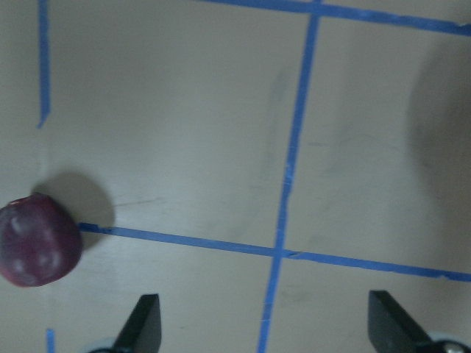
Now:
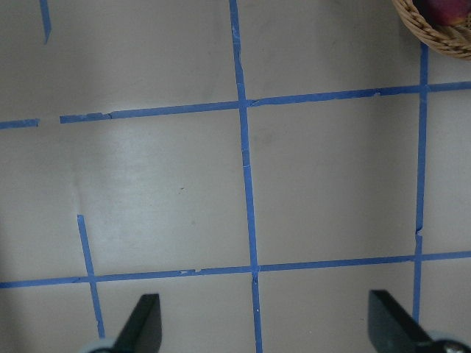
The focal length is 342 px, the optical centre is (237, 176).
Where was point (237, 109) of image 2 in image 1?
[269, 257]
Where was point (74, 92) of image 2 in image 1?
[68, 194]
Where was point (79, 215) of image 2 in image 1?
[48, 330]
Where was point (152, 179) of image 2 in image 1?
hidden
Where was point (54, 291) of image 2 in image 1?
out of view
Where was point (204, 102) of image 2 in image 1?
[230, 241]
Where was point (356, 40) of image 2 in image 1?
[437, 212]
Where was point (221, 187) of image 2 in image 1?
[228, 336]
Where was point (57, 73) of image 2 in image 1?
[50, 168]
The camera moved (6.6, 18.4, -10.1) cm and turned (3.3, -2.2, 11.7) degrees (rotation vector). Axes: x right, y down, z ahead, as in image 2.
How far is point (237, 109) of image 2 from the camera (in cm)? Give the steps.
In image 1: (269, 257)
Lens distortion: small
Corrected for the turn = (269, 257) rotated by (-3.3, 2.2, -11.7) degrees = (301, 269)
Disparity in y = 269 - 109 = 160 px
Pixels from centre = 269 - 176 = 93 px
Depth = (focal length * move down - pixels from centre * move ahead) / disparity = (342 * 18.4 - 93 * (-10.1)) / 160 = (6292.8 - (-939.3)) / 160 = 7232.1 / 160 = 45.2 cm
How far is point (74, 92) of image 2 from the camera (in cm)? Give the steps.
In image 1: (68, 194)
Lens distortion: small
Corrected for the turn = (68, 194) rotated by (-3.3, 2.2, -11.7) degrees = (92, 246)
Disparity in y = 246 - 92 = 154 px
Pixels from centre = 246 - 176 = 70 px
Depth = (focal length * move down - pixels from centre * move ahead) / disparity = (342 * 18.4 - 70 * (-10.1)) / 154 = (6292.8 - (-707)) / 154 = 6999.8 / 154 = 45.5 cm
